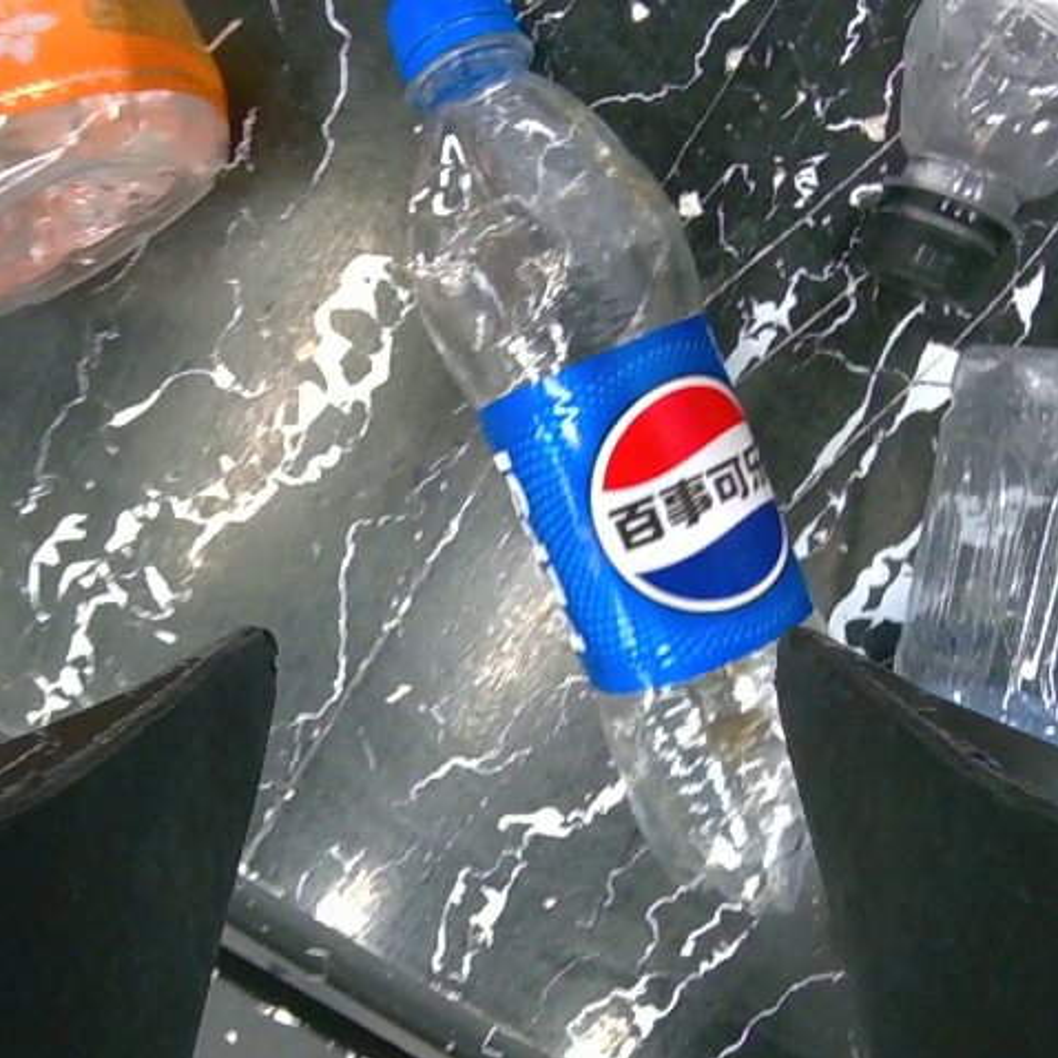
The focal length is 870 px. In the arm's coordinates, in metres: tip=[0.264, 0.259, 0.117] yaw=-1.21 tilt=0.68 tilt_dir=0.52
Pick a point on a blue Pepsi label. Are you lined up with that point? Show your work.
Blue Pepsi label: pixel (629, 463)
Going straight down, the gripper lands at: (562, 575)
Offset right in the picture ≈ 0.016 m
Offset up in the picture ≈ 0.027 m
Picture right, in the arm's axes = (cos(yaw), sin(yaw)) = (cos(-1.21), sin(-1.21)) = (0.353, -0.936)
Picture up, in the arm's axes = (-sin(yaw), cos(yaw)) = (0.936, 0.353)
Move = offset right × picture right + offset up × picture up = 0.016 × (0.353, -0.936) + 0.027 × (0.936, 0.353) = (0.031, -0.005) m
New position = tip + move = (0.264, 0.259) + (0.031, -0.005) = (0.295, 0.254) m
Length of the move = √(0.031² + (-0.005)²) = 0.031 m
Lined up (within 0.02 m)? 0.031 ≥ 0.02, so no
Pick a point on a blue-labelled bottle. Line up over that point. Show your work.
Blue-labelled bottle: pixel (556, 282)
Going straight down, the gripper lands at: (562, 575)
Offset right in the picture ≈ 0.000 m
Offset up in the picture ≈ 0.066 m
Picture right, in the arm's axes = (cos(yaw), sin(yaw)) = (cos(-1.21), sin(-1.21)) = (0.353, -0.936)
Picture up, in the arm's axes = (-sin(yaw), cos(yaw)) = (0.936, 0.353)
Move = offset right × picture right + offset up × picture up = 0.000 × (0.353, -0.936) + 0.066 × (0.936, 0.353) = (0.062, 0.023) m
New position = tip + move = (0.264, 0.259) + (0.062, 0.023) = (0.326, 0.282) m
Length of the move = √(0.062² + 0.023²) = 0.066 m
Already lined up (within 0.02 m)? 0.066 ≥ 0.02, so no
